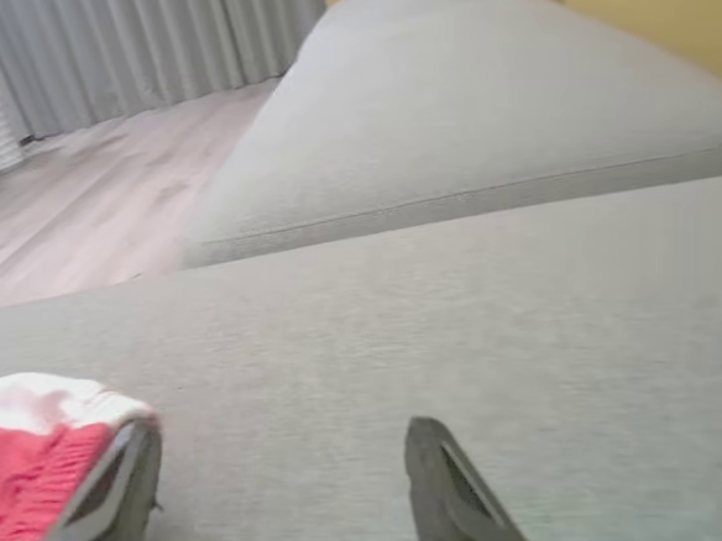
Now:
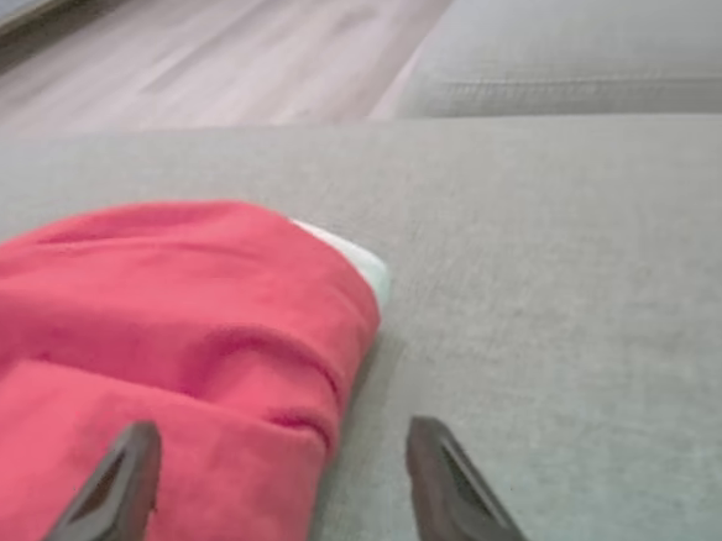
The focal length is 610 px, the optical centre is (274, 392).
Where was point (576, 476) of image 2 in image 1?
[198, 466]
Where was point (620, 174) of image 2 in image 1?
[264, 291]
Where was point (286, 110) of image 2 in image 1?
[119, 275]
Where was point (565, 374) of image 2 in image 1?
[203, 414]
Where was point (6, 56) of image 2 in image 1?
out of view
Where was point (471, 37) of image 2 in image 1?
[216, 207]
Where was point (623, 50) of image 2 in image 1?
[315, 201]
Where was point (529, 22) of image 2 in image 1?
[253, 191]
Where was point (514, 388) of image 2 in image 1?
[174, 428]
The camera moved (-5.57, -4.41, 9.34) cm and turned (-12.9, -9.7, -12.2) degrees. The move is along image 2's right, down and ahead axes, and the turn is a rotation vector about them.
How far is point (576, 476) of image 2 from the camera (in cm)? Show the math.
Same point in image 1: (198, 466)
Lens distortion: small
Without the rotation = (198, 466) rotated by (12.9, 9.7, 12.2) degrees = (302, 322)
Parallax in x = 302 - 576 = -274 px
Pixels from centre = 302 - 274 = 28 px
Depth = (focal length × move right - pixels from centre × move ahead) / parallax = (610 × (-5.57) - 28 × 9.34) / (-274) = (-3397.7 - 261.52) / (-274) = -3659.22 / (-274) = 13.4 cm
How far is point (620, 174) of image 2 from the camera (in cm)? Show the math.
Same point in image 1: (264, 291)
Lens distortion: small
Without the rotation = (264, 291) rotated by (12.9, 9.7, 12.2) degrees = (409, 152)
Parallax in x = 409 - 620 = -211 px
Pixels from centre = 409 - 274 = 135 px
Depth = (focal length × move right - pixels from centre × move ahead) / parallax = (610 × (-5.57) - 135 × 9.34) / (-211) = (-3397.7 - 1260.9) / (-211) = -4658.6 / (-211) = 22.1 cm
